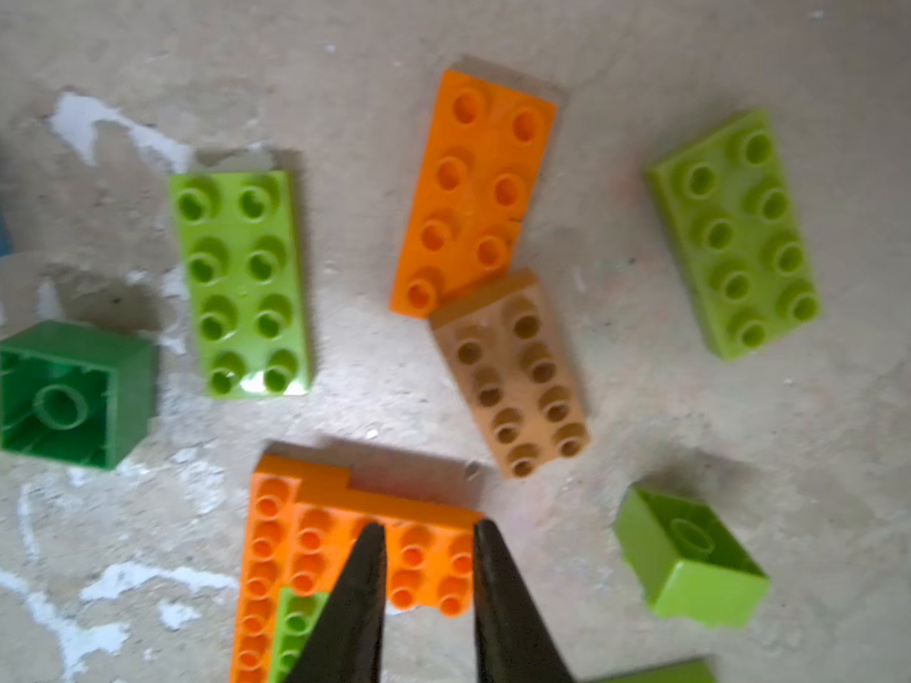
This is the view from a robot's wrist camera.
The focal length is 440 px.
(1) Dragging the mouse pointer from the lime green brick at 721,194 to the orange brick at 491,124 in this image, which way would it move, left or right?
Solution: Left
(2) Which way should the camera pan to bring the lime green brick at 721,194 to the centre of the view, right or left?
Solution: Right
